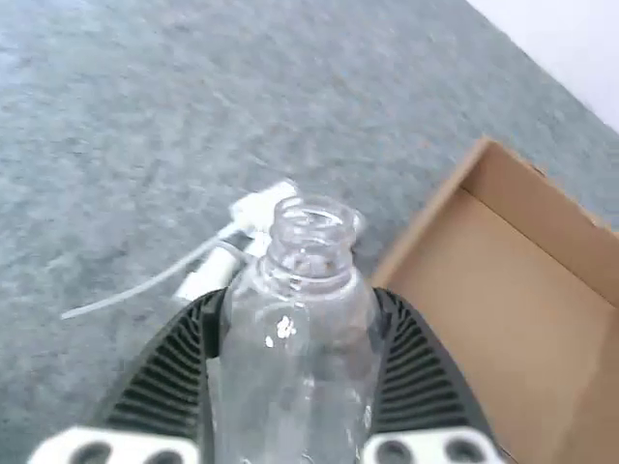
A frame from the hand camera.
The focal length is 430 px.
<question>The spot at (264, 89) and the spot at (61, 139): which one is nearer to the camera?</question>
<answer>The spot at (61, 139).</answer>
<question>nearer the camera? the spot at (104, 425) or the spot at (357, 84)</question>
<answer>The spot at (104, 425).</answer>
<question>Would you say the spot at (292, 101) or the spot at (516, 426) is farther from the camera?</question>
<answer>The spot at (292, 101).</answer>
